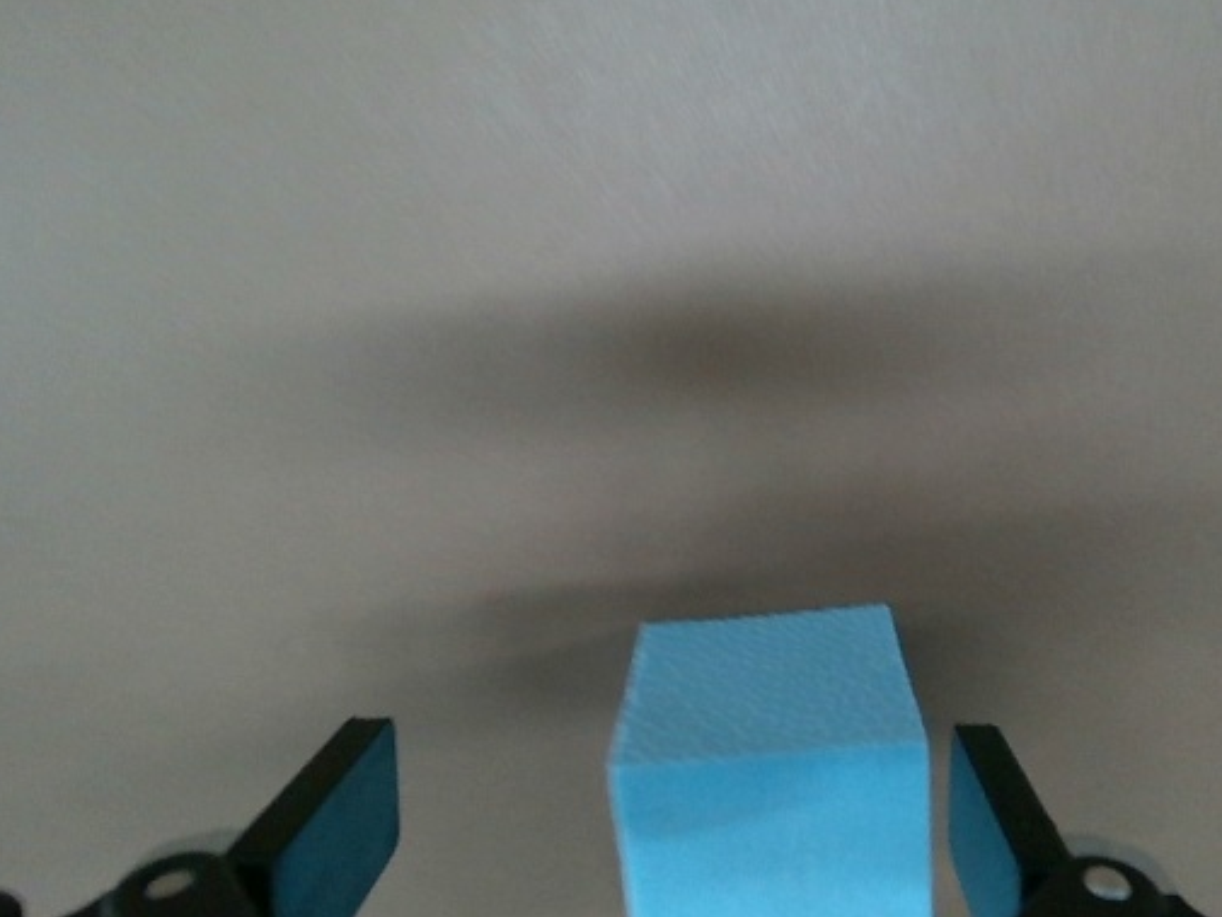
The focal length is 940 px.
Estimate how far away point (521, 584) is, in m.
0.22
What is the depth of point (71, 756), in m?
0.23
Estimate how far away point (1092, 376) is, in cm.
21.1
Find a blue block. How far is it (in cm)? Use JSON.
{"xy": [768, 753], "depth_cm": 16.7}
